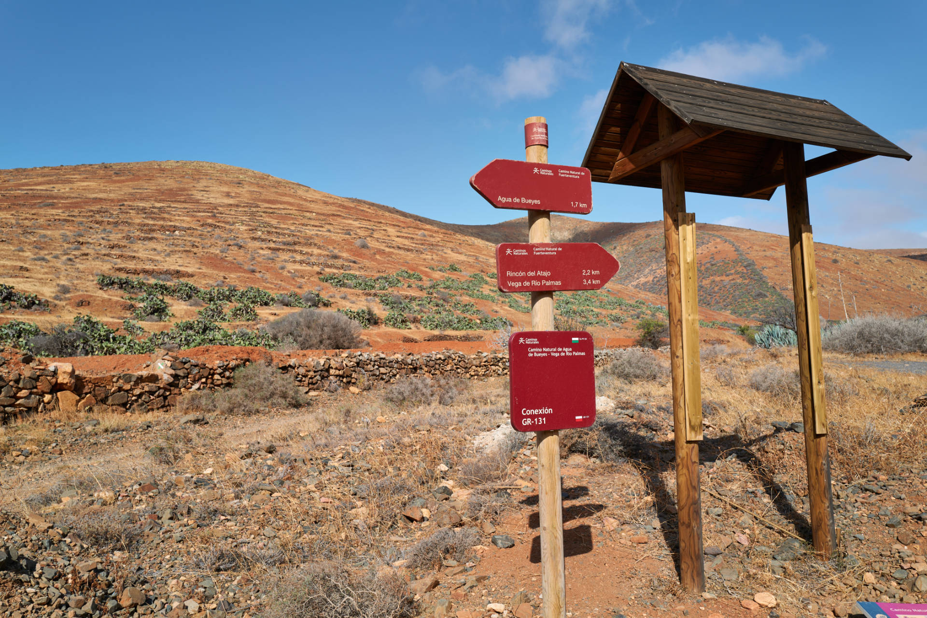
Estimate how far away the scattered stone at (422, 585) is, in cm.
392.4
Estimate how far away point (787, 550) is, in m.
4.184
